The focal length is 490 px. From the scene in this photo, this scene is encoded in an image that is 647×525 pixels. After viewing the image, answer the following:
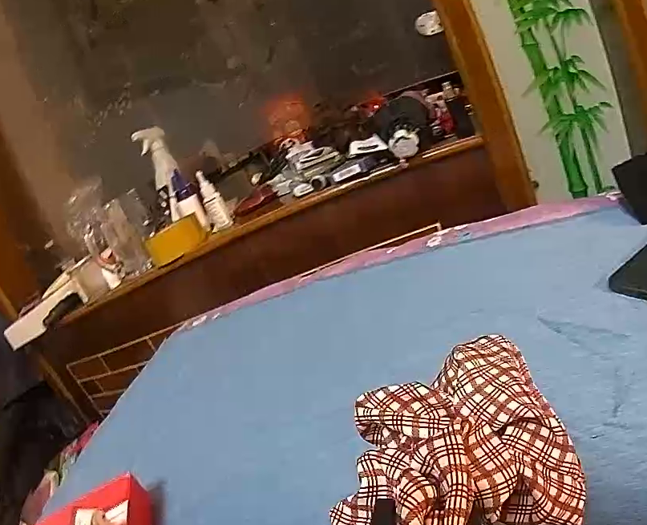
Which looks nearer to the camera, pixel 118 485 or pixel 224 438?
pixel 118 485

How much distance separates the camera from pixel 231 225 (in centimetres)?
84.9

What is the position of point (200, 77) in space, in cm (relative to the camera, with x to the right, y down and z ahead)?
(-25.2, -37.5, 91.4)

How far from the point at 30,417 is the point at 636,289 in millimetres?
1302

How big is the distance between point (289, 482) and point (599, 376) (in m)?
0.212

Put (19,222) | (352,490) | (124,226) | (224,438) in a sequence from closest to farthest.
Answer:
(352,490), (224,438), (124,226), (19,222)

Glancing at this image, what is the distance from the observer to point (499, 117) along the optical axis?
669 mm

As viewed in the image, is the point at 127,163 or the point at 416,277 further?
the point at 127,163

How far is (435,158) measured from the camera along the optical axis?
0.707 metres

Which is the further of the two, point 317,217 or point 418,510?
point 317,217

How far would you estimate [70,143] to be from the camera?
106.9cm

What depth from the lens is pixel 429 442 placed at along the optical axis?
0.378 ft

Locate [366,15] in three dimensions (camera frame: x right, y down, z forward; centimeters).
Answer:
(5.3, -43.8, 78.7)

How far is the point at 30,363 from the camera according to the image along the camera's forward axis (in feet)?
3.904

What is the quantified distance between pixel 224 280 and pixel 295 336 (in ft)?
1.223

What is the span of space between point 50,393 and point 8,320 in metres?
0.238

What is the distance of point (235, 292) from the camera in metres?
0.856

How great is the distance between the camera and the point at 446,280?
0.474 m

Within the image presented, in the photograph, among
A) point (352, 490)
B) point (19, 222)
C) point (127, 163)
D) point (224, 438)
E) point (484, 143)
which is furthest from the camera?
point (19, 222)

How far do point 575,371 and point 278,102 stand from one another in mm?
761

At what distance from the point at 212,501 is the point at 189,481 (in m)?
0.045

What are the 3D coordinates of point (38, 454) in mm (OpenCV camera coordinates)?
(-726, 409, 1005)

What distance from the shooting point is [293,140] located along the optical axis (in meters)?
0.899
